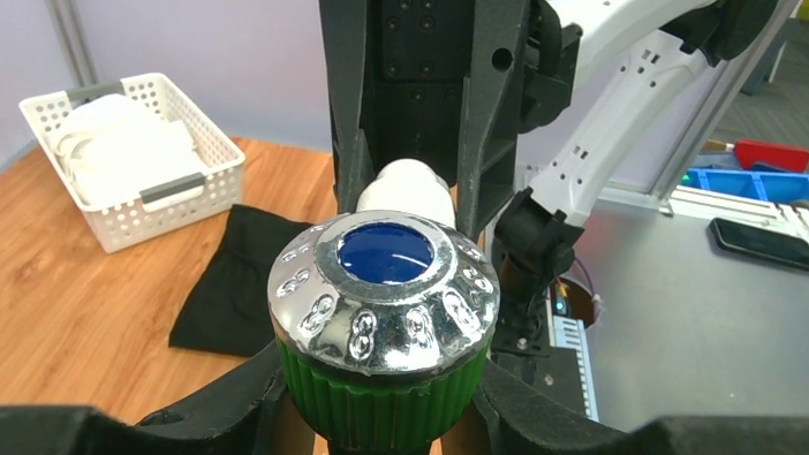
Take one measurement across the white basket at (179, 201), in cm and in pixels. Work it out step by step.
Physical size ≈ 21.1 cm
Edges: (61, 179), (212, 122)
Apparent size = √((212 - 61)² + (179 - 122)²) = 161 px
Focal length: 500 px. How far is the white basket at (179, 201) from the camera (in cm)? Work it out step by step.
Depth = focal length × physical size / apparent size = 500 × 21.1 / 161 = 65.5 cm
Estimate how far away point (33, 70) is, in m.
0.777
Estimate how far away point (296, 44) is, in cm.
78.4
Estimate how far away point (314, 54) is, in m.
0.791
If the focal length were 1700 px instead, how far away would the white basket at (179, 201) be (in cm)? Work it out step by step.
Depth = focal length × physical size / apparent size = 1700 × 21.1 / 161 = 222.8 cm
